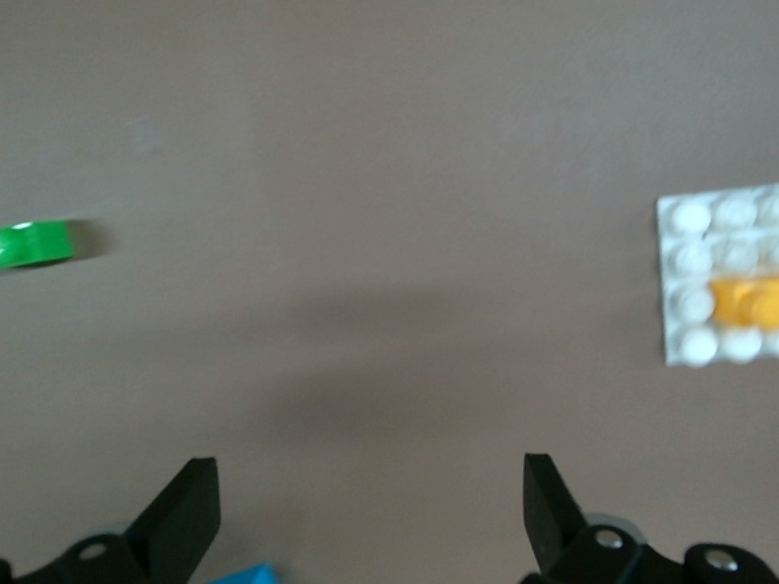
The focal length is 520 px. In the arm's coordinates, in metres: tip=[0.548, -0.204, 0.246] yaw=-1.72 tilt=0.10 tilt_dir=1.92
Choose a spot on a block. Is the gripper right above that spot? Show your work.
Block: at (761, 303)
Where the gripper would land: (422, 304)
Gap right in the picture: about 0.236 m
Gap up in the picture: about 0.007 m
Picture right, in the arm's axes = (cos(yaw), sin(yaw)) = (cos(-1.72), sin(-1.72)) = (-0.149, -0.989)
Picture up, in the arm's axes = (-sin(yaw), cos(yaw)) = (0.989, -0.149)
Move = gap right * picture right + gap up * picture up = 0.236 * (-0.149, -0.989) + 0.007 * (0.989, -0.149) = (-0.028, -0.234) m
Target = tip + move = (0.548, -0.204) + (-0.028, -0.234) = (0.520, -0.438) m
Distance to move = sqrt((-0.028)^2 + (-0.234)^2) = 0.236 m
Lined up (within 0.02 m)? 0.236 >= 0.02, so no
